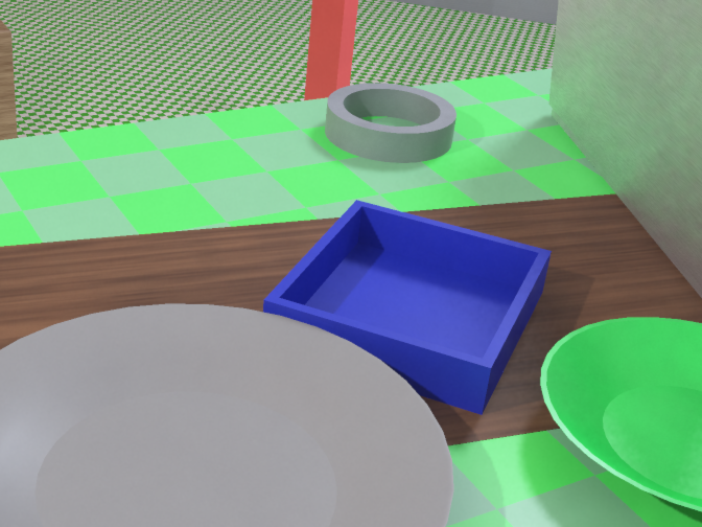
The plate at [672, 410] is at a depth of 0.597 m.
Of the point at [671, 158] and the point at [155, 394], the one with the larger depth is the point at [671, 158].
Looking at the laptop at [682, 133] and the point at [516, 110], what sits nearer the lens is the laptop at [682, 133].
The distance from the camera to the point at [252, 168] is 0.811 m.
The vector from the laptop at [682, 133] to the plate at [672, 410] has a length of 0.200 m.
